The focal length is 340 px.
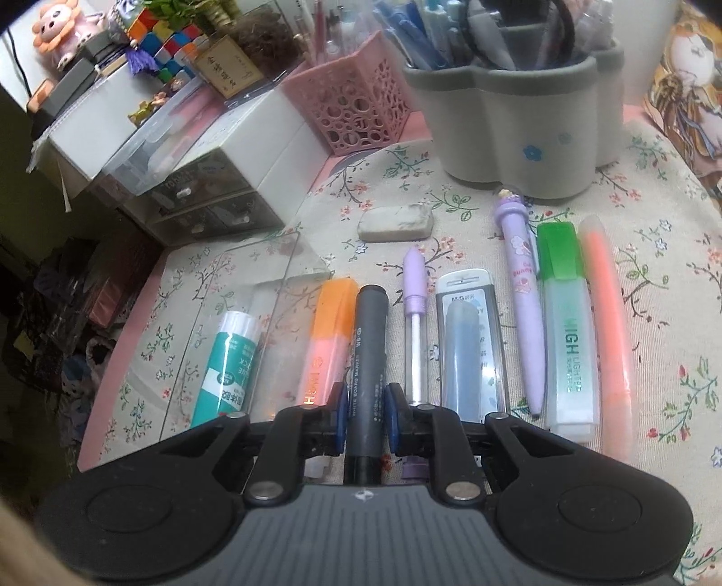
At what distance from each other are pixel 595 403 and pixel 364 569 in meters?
0.122

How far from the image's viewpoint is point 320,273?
233 millimetres

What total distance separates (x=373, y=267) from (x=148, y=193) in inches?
10.17

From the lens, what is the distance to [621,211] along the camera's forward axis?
15.7cm

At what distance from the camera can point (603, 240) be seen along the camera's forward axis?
14.4 cm

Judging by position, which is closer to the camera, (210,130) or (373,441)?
(373,441)

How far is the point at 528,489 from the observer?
5.4cm

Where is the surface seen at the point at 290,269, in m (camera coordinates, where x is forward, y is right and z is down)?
(0.247, -0.055, -0.033)

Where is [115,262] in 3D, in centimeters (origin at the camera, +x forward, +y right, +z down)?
(49.2, -45.8, -9.4)

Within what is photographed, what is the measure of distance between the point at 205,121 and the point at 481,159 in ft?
0.823

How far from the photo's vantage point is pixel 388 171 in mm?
251

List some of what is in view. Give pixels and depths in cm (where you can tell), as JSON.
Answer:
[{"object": "lilac-capped clear pen", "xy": [415, 315]}, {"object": "green highlighter", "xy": [566, 333], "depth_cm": 13.3}, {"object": "grey pen holder", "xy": [510, 121], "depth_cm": 14.6}, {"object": "pink highlighter", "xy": [606, 325], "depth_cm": 12.6}, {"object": "black whiteboard marker", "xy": [370, 355], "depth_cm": 15.8}, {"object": "lead case", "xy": [472, 342], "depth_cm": 15.7}]

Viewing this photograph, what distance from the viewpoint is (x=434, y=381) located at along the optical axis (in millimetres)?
165

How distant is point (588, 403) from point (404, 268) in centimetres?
12.4

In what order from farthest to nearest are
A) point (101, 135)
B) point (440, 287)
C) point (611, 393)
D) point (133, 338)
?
1. point (133, 338)
2. point (101, 135)
3. point (440, 287)
4. point (611, 393)

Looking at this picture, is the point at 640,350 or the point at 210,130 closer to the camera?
the point at 640,350

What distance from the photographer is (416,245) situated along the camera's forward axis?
0.212 meters

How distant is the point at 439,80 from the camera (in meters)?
0.149
